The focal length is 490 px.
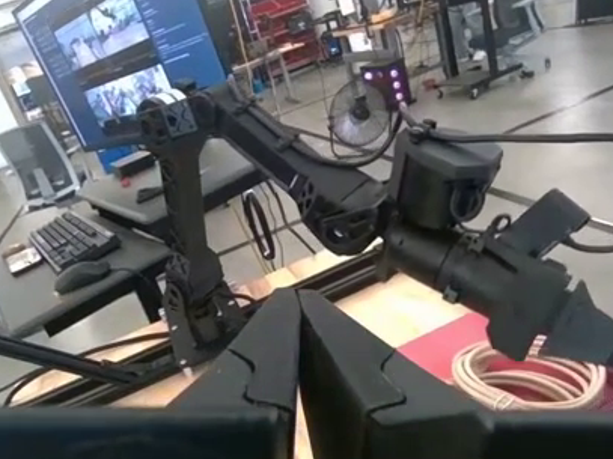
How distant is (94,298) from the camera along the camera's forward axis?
95.2cm

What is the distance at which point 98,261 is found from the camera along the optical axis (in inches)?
41.85

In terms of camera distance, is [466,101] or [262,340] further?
[466,101]

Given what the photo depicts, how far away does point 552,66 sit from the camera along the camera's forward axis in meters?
5.071

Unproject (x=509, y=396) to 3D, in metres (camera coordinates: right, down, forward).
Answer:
(0.192, 0.160, 0.496)

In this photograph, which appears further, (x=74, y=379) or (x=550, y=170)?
(x=550, y=170)

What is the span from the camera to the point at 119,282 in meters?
0.975

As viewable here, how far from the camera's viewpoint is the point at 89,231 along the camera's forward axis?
1.178 metres

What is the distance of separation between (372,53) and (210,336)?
16.637ft

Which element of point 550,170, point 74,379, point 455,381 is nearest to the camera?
point 455,381

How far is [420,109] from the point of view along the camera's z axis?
16.697ft

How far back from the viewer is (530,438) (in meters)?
0.038

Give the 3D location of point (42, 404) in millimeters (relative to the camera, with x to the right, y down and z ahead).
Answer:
(-419, 278, 740)

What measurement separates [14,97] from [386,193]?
4.913m

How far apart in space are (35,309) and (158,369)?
38.3 centimetres

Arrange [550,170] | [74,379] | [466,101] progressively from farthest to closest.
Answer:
[466,101] → [550,170] → [74,379]

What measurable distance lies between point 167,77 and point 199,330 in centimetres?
57.9

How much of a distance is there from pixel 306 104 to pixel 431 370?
16.646ft

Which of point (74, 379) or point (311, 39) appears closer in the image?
point (74, 379)

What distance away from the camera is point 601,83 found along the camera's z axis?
4.221 metres

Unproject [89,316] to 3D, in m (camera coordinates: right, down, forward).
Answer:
(-0.464, 0.187, 1.008)

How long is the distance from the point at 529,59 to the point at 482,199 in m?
5.751

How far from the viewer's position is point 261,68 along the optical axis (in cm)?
530.4
